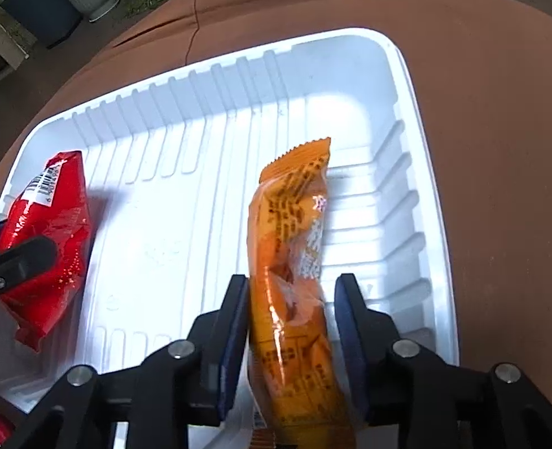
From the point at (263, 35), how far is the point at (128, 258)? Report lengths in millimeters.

160 millimeters

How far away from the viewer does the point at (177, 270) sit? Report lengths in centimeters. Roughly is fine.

16 centimeters

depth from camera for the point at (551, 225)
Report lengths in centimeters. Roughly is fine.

11 centimeters

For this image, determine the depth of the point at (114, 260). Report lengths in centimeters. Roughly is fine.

17 centimeters

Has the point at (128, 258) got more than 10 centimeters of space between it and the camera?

yes

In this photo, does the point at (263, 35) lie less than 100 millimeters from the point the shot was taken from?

no

